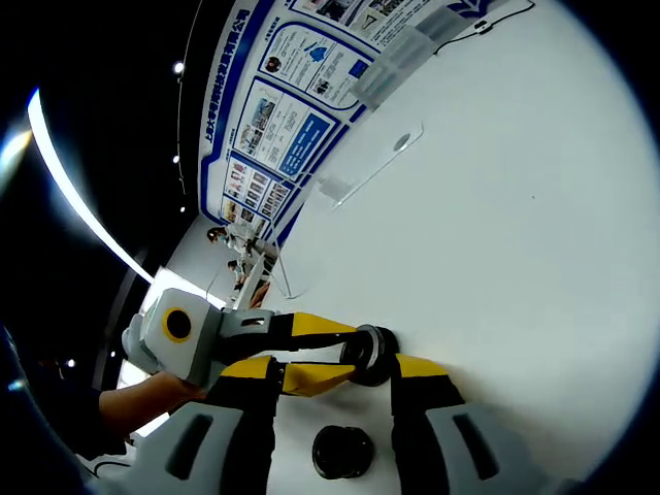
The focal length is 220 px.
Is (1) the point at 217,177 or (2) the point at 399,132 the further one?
(1) the point at 217,177

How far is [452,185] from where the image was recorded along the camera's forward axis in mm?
160

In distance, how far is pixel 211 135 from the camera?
7.416ft

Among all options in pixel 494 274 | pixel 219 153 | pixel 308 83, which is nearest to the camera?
pixel 494 274

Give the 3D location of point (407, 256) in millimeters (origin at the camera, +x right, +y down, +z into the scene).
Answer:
(60, 1, 172)

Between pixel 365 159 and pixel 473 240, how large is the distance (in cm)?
39.1

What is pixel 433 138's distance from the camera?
22.5 cm

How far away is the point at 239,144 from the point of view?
2.35 metres

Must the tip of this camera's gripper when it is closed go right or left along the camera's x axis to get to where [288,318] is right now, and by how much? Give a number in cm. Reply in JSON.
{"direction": "left", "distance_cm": 3.9}

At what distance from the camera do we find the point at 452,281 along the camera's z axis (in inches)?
4.73

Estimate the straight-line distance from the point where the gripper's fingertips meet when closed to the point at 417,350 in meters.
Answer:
0.05

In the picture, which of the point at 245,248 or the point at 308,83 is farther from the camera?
the point at 245,248

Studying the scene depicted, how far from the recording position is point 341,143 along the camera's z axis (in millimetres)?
2056

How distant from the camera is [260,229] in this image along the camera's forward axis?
3900mm

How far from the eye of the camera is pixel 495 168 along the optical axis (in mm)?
119

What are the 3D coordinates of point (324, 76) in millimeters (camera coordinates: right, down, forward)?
(-90, -1602, 1472)

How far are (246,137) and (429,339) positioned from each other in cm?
282.5

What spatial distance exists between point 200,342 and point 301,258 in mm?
375

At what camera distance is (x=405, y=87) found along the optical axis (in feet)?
1.75

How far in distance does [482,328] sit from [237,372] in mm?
119

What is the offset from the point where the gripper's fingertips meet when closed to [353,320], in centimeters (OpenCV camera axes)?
(1.3, -0.2, 7.0)

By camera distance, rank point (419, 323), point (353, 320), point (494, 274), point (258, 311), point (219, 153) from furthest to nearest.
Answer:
point (219, 153) > point (353, 320) > point (258, 311) > point (419, 323) > point (494, 274)

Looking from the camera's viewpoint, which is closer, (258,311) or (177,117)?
(258,311)

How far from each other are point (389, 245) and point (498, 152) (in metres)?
0.13

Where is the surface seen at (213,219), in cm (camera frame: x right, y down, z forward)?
(-252.8, -76.6, 405.4)

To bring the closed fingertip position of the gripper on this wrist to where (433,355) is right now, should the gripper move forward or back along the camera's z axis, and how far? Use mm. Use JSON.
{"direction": "back", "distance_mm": 21}

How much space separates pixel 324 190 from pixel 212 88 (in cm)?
252.8
